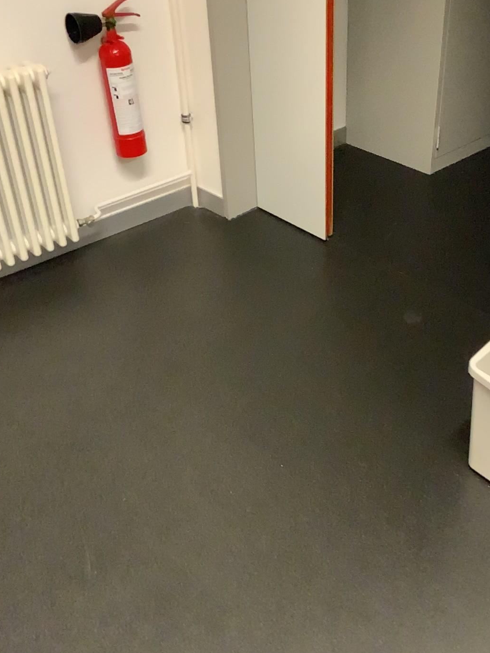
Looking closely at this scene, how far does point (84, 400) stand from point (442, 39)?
1913 mm

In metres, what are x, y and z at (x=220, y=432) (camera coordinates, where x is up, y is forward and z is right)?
(-0.27, 1.99, -0.06)

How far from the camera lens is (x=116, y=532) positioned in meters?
1.75

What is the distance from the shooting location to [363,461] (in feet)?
6.15

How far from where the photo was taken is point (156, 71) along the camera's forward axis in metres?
2.71

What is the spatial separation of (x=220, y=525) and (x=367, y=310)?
3.01 ft

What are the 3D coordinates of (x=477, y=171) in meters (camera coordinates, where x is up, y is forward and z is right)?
(0.66, 3.18, 1.00)

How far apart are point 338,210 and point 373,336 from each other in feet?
2.66

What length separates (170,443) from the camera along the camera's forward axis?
1.97m

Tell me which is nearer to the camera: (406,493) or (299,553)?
(299,553)

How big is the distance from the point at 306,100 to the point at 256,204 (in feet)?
1.71

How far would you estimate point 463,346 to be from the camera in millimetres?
2216

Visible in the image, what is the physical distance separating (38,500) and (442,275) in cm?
145

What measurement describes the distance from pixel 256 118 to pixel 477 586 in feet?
5.83

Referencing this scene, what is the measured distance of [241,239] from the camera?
2.80 metres

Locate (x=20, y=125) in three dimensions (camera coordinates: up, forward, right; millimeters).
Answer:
(611, 2303, -681)

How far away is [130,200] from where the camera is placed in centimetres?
291

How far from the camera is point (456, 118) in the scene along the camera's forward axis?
3.13 m

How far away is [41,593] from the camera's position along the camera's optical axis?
164 cm
